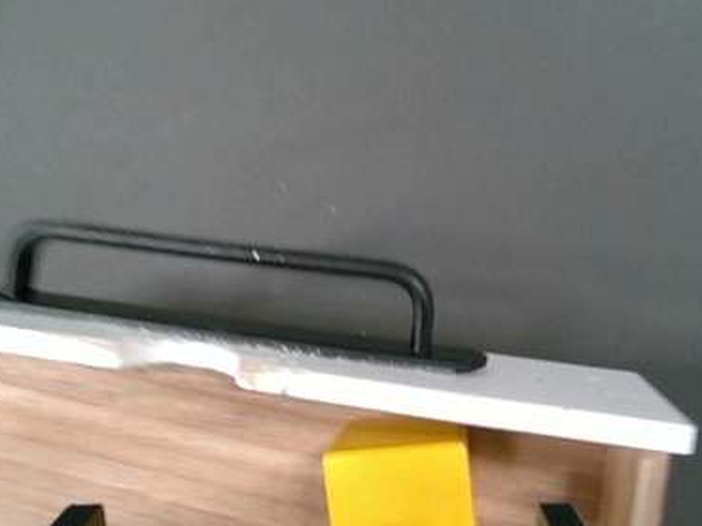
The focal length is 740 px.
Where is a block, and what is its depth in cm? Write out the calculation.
Pixel: (398, 477)
Opposite edges: (329, 508), (472, 495)
Size in the image = √((472 − 329)² + (508 − 495)²) = 144 px
True size ≈ 4.8 cm
Distance = focal length × true size ÷ size in the image = 740 × 4.8 ÷ 144 = 24.7 cm
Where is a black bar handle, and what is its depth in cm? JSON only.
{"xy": [16, 286], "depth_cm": 27.8}
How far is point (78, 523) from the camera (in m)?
0.140
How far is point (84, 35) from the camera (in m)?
0.421
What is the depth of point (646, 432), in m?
0.216
